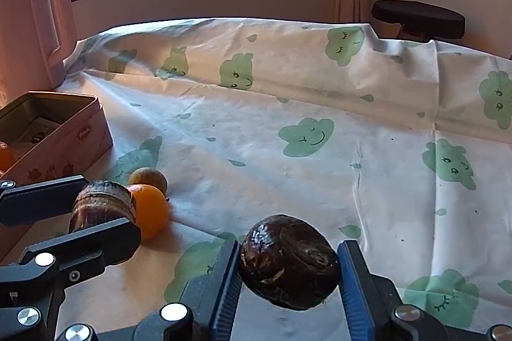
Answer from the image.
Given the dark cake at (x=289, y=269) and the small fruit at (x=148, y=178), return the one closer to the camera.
It's the dark cake.
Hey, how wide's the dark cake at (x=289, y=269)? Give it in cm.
Around 3.6 cm across.
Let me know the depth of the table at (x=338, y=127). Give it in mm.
It's roughly 298 mm from the lens.
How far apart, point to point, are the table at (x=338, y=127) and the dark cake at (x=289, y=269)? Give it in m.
Close to 0.214 m.
